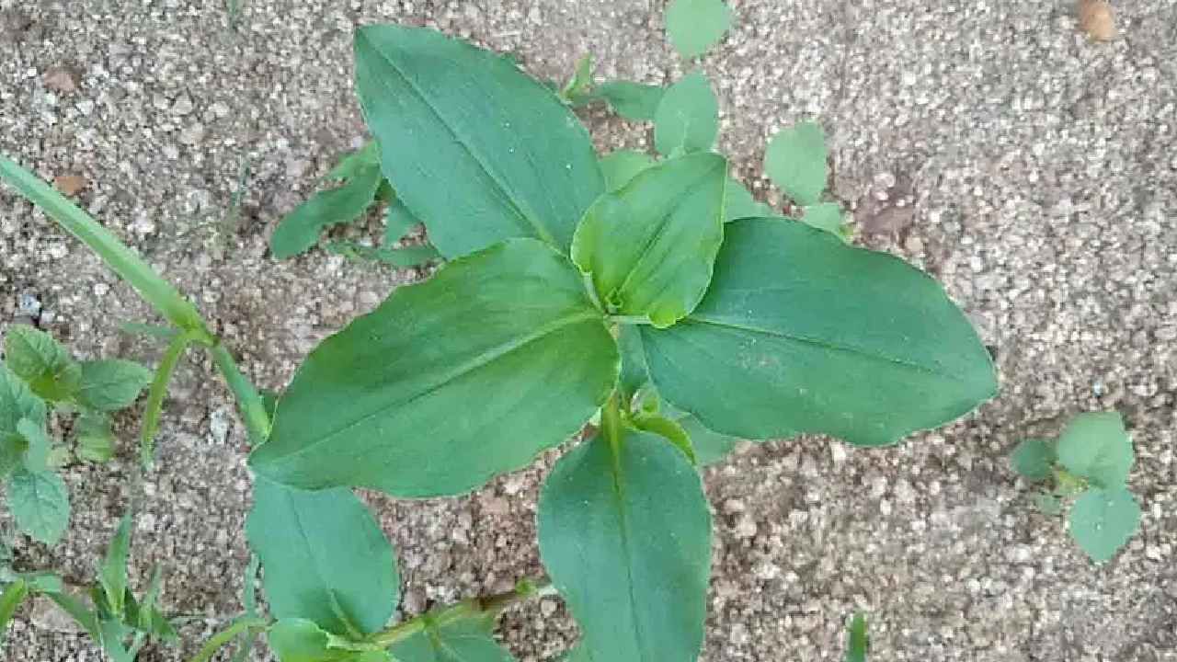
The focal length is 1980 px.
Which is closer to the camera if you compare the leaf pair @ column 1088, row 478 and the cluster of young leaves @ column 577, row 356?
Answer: The cluster of young leaves.
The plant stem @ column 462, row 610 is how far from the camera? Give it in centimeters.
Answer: 36.7 centimeters.
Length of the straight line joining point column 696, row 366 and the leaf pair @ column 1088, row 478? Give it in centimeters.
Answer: 12.6 centimeters.
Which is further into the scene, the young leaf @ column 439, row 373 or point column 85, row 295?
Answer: Point column 85, row 295.
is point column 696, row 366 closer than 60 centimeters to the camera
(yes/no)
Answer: Yes.
